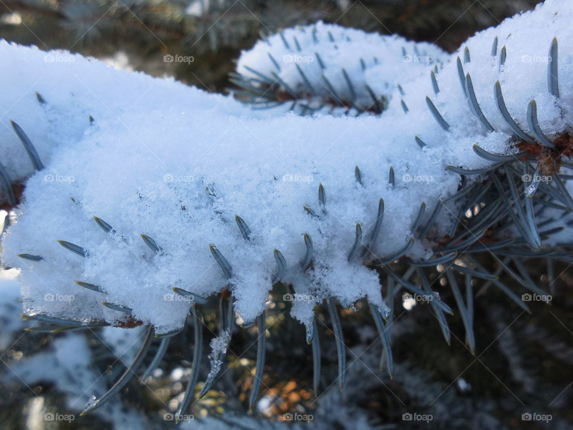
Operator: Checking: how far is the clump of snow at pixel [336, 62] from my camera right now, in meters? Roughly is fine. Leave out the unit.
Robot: 0.17
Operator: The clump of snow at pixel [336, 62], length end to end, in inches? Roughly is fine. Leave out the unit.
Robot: 3
